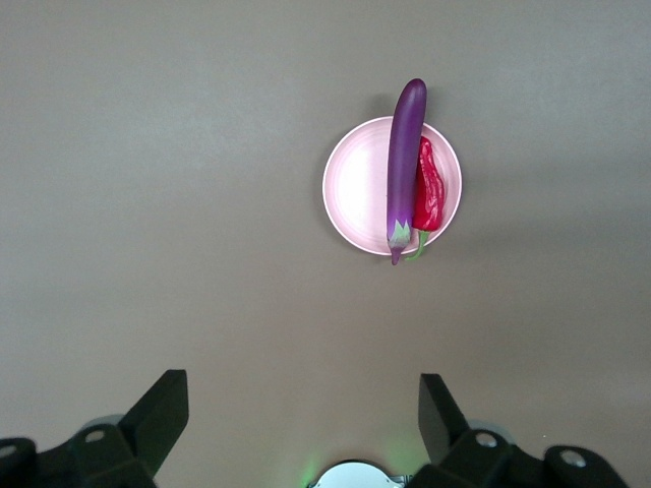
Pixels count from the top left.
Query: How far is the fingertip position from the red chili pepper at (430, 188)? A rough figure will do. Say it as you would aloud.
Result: Seventeen inches
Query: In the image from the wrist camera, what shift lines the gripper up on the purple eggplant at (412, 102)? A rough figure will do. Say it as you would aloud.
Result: Right four inches, up eight inches
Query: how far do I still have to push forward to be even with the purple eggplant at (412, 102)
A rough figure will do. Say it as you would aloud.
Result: Fourteen inches
